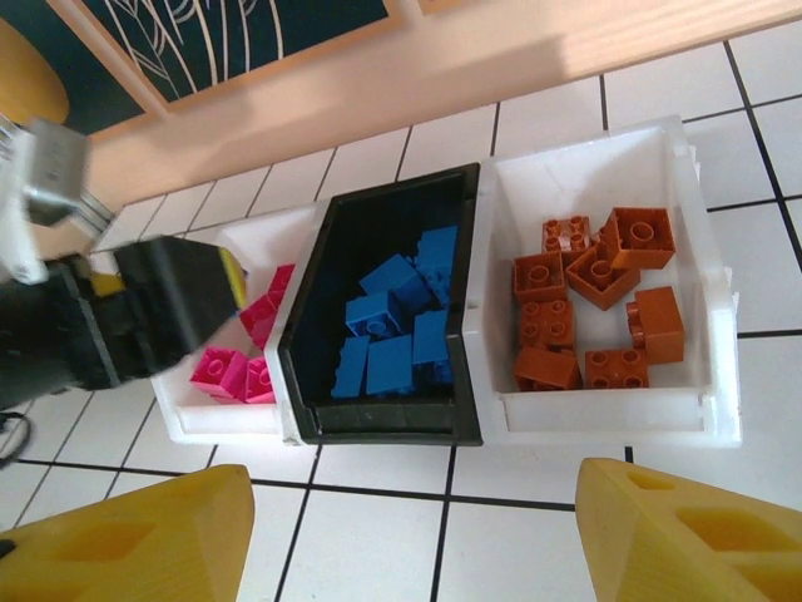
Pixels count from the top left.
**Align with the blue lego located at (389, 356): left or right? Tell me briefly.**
Left.

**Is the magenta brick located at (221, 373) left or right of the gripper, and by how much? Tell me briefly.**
137 mm left.

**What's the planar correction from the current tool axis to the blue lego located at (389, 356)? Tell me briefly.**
Move the gripper 10 mm left and 102 mm down.

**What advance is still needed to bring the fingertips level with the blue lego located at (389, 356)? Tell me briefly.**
About 208 mm, forward only.

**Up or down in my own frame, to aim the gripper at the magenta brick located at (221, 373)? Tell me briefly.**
It's down in the gripper's frame.

